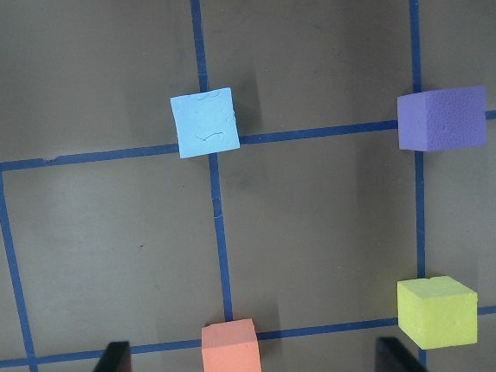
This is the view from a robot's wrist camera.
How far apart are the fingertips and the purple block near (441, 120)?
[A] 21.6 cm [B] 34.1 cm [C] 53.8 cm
B
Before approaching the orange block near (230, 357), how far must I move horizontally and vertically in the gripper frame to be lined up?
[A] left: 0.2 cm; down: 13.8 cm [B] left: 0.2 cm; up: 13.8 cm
A
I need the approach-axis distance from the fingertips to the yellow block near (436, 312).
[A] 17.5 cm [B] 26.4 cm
B
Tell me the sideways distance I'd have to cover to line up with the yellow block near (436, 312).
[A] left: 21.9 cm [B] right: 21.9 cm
B
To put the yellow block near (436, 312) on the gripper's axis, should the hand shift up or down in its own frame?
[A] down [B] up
A
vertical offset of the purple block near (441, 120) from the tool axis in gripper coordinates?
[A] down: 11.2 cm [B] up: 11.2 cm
B
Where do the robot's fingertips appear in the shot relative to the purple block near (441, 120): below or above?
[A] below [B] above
A
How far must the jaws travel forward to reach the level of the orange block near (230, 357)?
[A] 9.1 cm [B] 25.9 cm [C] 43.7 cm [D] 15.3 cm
B
